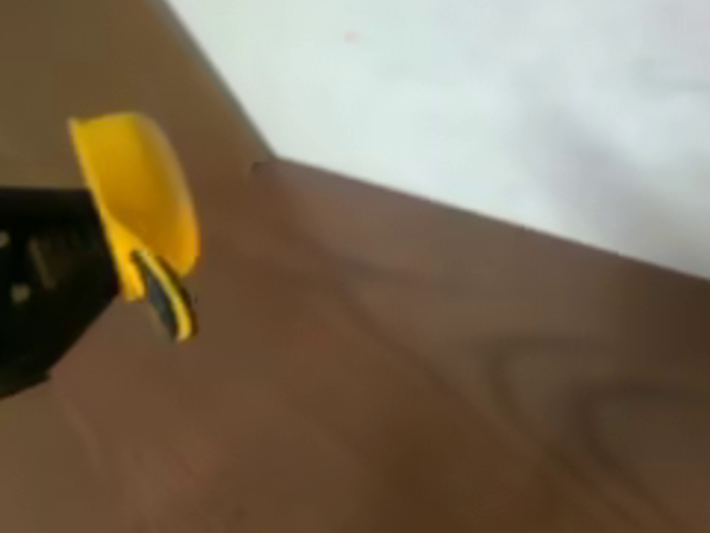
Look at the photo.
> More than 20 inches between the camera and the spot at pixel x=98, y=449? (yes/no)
Yes
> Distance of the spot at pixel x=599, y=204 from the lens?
Roughly 24.1 inches.
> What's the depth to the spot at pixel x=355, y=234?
Around 33.2 inches.
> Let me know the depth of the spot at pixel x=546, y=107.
That's 22.6 inches.
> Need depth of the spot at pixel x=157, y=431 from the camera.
Approximately 30.1 inches.
